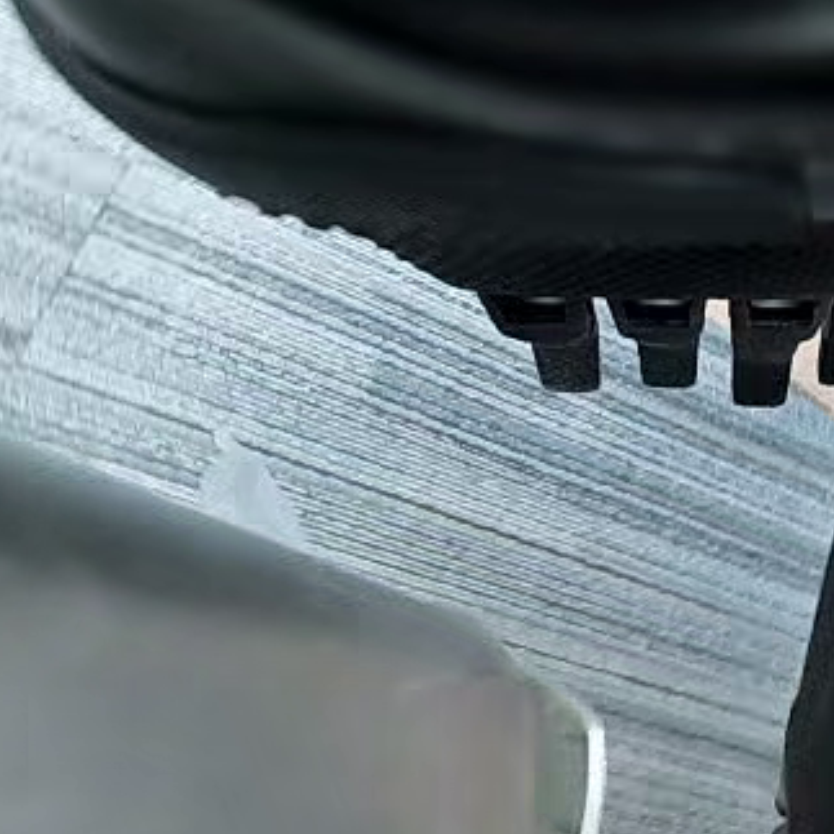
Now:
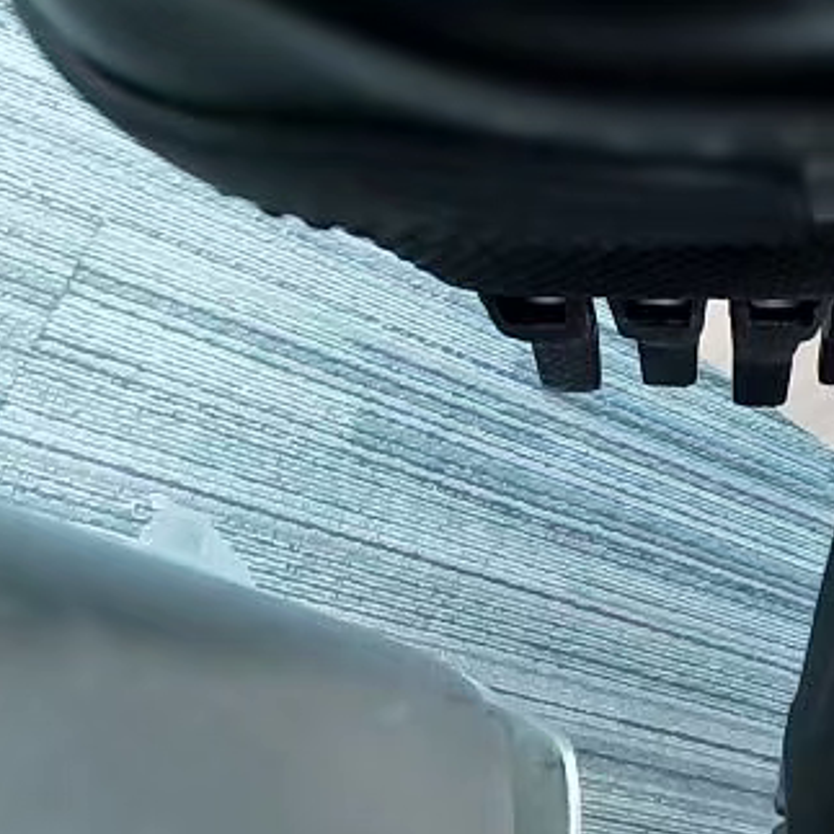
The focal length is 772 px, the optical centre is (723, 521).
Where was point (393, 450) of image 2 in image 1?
[410, 403]
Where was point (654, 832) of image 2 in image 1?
[658, 788]
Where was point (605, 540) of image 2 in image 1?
[617, 502]
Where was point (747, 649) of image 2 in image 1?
[754, 615]
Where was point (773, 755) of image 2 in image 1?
[777, 719]
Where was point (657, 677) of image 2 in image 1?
[664, 638]
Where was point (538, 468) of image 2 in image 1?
[552, 427]
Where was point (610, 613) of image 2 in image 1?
[620, 573]
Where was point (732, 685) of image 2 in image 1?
[737, 649]
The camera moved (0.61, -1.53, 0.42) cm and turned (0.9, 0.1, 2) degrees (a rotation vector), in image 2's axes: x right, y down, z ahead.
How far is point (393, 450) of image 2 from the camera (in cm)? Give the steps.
Same point in image 1: (410, 403)
Lens distortion: small
Corrected for the turn = (410, 403) rotated by (-0.9, -0.1, -2) degrees = (405, 426)
Disparity in y = 426 − 450 = -24 px
Pixels from centre = 426 − 521 = -95 px
Depth = (focal length × move down − pixels from centre × move ahead) / disparity = (772 × (-1.53) − (-95) × 0.42) / (-24) = (-1181.16 − (-39.9)) / (-24) = -1141.26 / (-24) = 47.6 cm
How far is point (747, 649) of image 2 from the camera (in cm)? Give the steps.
Same point in image 1: (754, 615)
Lens distortion: small
Corrected for the turn = (754, 615) rotated by (-0.9, -0.1, -2) degrees = (756, 626)
Disparity in y = 626 − 649 = -23 px
Pixels from centre = 626 − 521 = 105 px
Depth = (focal length × move down − pixels from centre × move ahead) / disparity = (772 × (-1.53) − 105 × 0.42) / (-23) = (-1181.16 − 44.1) / (-23) = -1225.26 / (-23) = 53.3 cm
